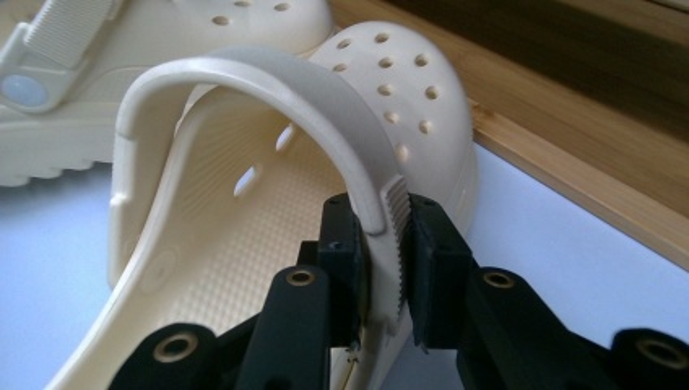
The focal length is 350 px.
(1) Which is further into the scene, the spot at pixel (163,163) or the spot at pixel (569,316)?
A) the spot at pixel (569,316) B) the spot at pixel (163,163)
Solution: A) the spot at pixel (569,316)
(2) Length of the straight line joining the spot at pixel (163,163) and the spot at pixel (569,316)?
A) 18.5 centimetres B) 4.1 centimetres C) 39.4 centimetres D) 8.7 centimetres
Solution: A) 18.5 centimetres
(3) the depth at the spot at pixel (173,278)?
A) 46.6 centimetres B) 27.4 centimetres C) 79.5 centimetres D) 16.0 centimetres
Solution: D) 16.0 centimetres
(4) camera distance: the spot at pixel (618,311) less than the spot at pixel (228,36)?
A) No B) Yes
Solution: B) Yes
